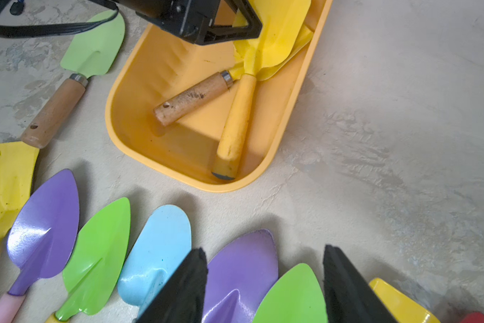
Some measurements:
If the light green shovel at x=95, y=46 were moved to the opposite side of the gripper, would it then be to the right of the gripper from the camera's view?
yes
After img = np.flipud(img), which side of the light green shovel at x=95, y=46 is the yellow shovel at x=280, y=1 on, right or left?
right
